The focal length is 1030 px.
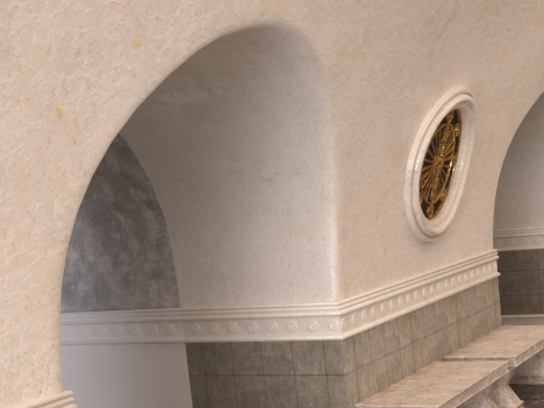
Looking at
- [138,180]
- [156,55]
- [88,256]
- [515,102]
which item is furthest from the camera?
[515,102]

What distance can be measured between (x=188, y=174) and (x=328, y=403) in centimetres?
185

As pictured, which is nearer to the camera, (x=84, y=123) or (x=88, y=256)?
(x=84, y=123)

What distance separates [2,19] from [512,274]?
955 centimetres

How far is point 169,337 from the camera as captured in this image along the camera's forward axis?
7.58 metres

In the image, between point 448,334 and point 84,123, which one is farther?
point 448,334

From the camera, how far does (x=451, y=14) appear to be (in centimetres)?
713

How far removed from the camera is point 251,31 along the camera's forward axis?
554 centimetres

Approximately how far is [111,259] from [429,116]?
2.61 metres

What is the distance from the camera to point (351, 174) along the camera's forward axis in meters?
6.88

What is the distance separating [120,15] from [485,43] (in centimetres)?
434

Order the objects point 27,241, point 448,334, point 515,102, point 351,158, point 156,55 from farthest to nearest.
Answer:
point 515,102 → point 448,334 → point 351,158 → point 156,55 → point 27,241

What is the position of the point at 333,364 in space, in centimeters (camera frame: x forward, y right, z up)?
(690, 41, -108)

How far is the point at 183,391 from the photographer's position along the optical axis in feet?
24.8

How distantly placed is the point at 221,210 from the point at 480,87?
2.59 m

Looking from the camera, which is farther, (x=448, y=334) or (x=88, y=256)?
(x=448, y=334)

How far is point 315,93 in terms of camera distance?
624 centimetres

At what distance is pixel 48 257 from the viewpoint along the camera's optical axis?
4.41 m

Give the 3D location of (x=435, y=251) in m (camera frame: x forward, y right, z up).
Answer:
(8.39, 1.33, -0.39)

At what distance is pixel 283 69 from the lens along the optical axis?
241 inches

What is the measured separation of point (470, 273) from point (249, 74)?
12.1 ft

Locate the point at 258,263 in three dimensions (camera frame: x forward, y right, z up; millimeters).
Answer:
(7144, -93, -412)

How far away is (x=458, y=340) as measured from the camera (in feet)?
28.6
